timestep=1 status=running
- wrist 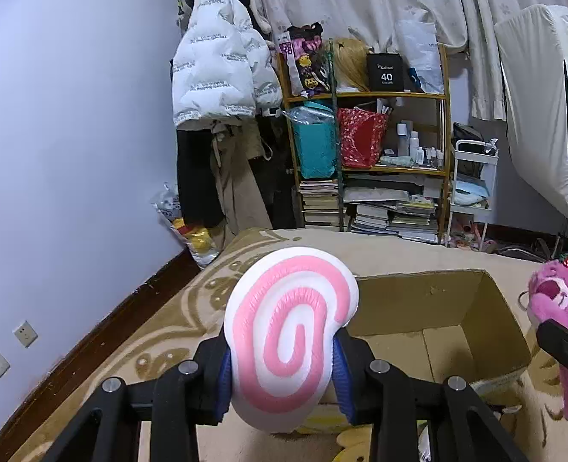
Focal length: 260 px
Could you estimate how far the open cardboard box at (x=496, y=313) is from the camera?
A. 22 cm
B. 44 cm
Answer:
A
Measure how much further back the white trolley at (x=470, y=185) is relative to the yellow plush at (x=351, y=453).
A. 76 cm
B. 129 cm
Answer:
A
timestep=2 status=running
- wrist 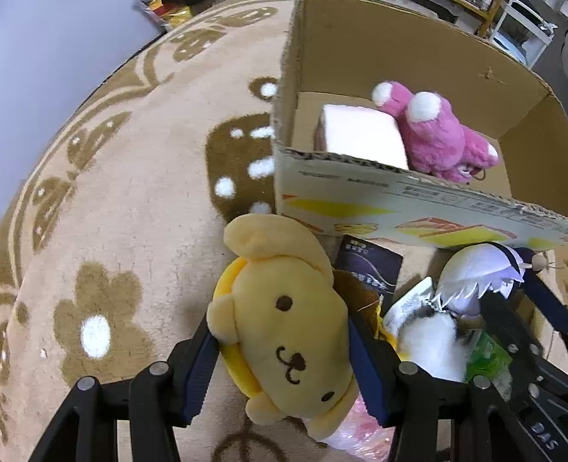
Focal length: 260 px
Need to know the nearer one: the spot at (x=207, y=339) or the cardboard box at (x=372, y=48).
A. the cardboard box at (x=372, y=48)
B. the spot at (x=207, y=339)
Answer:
B
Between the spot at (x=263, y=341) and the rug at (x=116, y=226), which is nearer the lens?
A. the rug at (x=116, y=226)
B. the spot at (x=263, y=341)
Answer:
B
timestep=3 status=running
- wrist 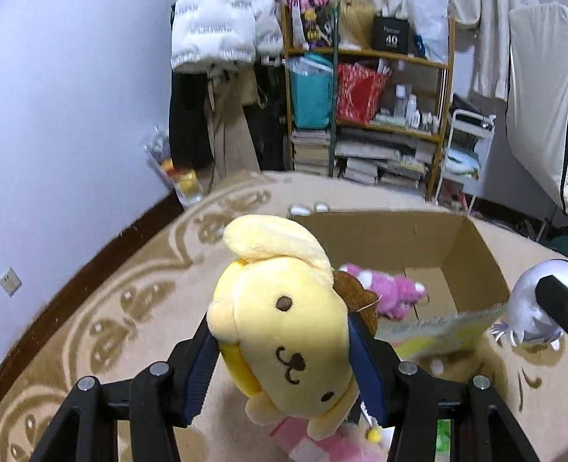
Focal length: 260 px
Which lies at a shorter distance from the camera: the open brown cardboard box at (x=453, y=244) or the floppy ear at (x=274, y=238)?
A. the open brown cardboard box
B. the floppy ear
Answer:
B
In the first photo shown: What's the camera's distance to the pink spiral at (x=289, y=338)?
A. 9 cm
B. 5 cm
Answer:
A
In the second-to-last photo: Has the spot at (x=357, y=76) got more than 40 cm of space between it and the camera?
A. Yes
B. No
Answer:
B
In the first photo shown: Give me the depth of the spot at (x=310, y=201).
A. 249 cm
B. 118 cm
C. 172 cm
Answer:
B
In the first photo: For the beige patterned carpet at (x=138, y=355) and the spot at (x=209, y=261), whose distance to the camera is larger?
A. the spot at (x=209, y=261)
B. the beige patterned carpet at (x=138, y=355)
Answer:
A
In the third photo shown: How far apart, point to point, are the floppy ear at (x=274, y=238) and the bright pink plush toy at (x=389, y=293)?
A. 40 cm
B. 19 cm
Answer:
B
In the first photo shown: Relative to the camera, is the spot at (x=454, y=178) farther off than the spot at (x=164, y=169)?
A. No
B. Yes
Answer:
A
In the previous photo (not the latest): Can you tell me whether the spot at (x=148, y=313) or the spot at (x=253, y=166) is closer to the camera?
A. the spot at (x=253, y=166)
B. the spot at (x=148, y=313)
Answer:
B
